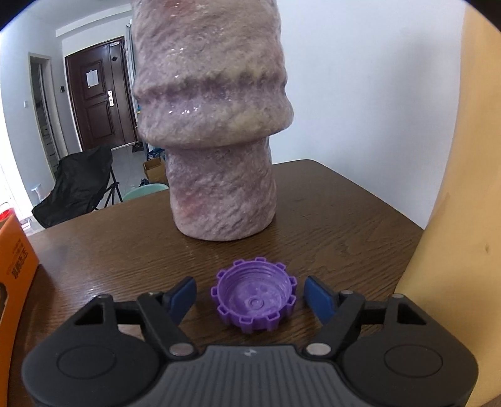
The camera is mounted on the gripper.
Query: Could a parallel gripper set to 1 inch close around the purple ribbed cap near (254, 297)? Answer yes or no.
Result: No.
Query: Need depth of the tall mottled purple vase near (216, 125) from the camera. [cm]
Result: 13.8 centimeters.
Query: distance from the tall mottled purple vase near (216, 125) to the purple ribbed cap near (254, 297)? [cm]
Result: 11.4 centimeters.
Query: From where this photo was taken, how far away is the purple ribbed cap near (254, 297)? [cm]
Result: 14.6 centimeters.
